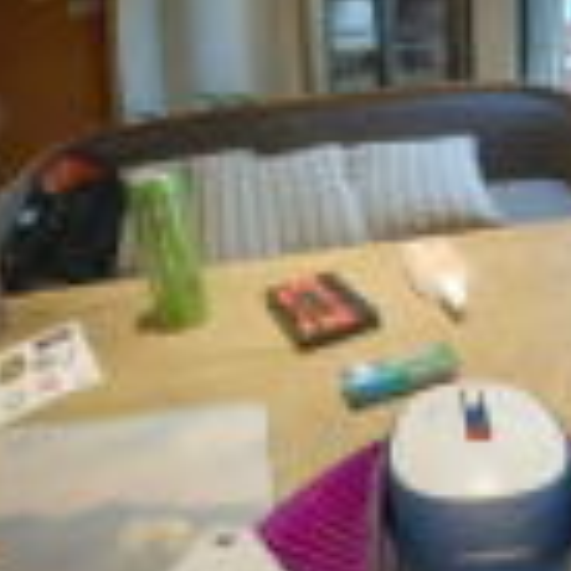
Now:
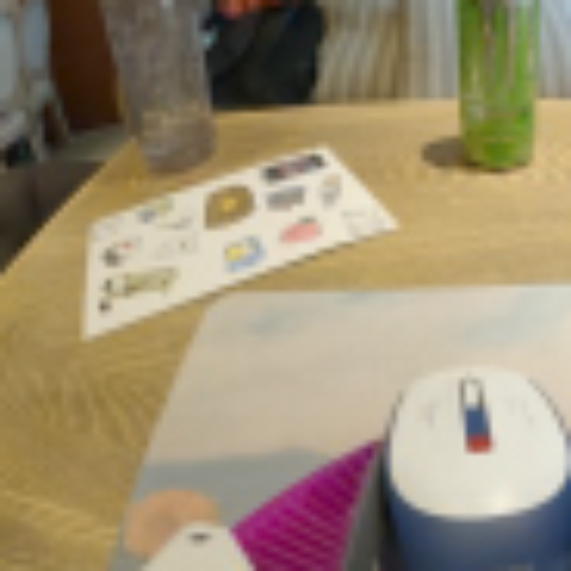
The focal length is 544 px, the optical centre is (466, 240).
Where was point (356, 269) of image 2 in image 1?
[72, 410]
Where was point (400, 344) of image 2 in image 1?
[84, 454]
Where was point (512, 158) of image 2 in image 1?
[189, 319]
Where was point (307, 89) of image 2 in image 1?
[108, 262]
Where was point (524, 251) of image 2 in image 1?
[174, 389]
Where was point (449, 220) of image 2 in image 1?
[135, 371]
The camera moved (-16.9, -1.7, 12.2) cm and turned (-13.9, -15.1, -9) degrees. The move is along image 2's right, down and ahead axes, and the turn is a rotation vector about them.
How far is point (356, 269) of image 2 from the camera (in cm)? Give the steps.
In image 1: (72, 410)
Lens distortion: too large to triangulate
Depth ≈ 31.3 cm
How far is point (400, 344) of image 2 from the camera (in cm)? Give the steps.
In image 1: (84, 454)
Lens distortion: too large to triangulate
Depth ≈ 26.1 cm
